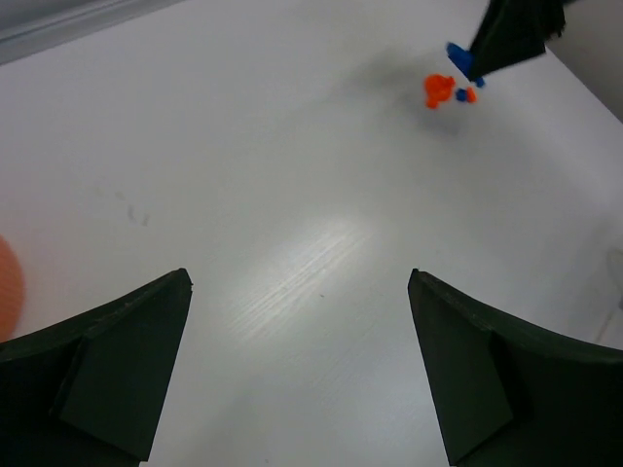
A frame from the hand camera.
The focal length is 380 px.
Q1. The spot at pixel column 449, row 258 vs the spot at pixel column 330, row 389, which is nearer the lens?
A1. the spot at pixel column 330, row 389

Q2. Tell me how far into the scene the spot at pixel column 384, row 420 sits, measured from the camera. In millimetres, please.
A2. 386 mm

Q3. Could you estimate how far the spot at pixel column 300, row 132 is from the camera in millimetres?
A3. 478 mm

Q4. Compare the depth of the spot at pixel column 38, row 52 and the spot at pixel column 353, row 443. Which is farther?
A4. the spot at pixel column 38, row 52

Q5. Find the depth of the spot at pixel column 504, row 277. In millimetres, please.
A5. 489 mm

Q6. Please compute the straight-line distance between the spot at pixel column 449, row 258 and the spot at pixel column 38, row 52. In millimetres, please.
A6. 537 mm

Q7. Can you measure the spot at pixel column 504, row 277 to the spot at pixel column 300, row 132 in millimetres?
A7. 321 mm

